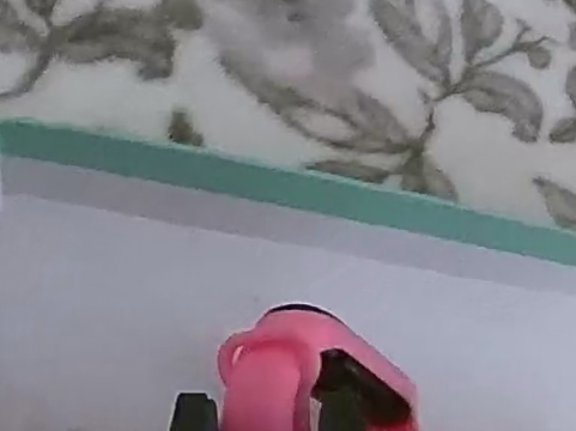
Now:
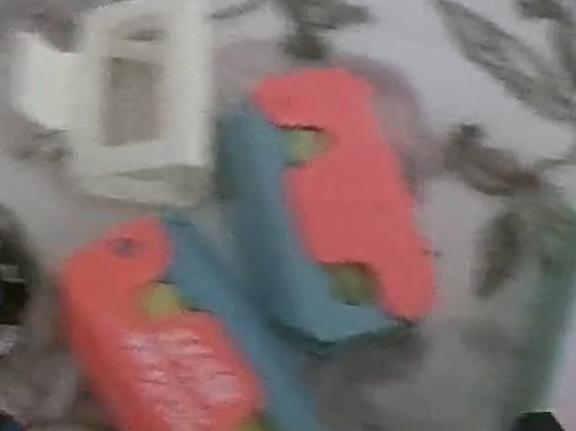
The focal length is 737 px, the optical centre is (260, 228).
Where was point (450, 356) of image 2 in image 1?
out of view
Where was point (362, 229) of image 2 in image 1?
out of view
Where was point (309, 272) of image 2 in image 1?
out of view
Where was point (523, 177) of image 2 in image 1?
out of view
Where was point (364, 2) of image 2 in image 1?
out of view
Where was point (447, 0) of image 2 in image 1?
out of view
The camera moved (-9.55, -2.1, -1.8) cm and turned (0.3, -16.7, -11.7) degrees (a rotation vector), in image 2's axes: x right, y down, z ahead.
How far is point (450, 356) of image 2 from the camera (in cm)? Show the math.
Same point in image 1: out of view, so can't triangulate
Estimated depth: about 18.8 cm
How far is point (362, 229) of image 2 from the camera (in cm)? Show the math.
Same point in image 1: out of view, so can't triangulate
Estimated depth: about 17.8 cm
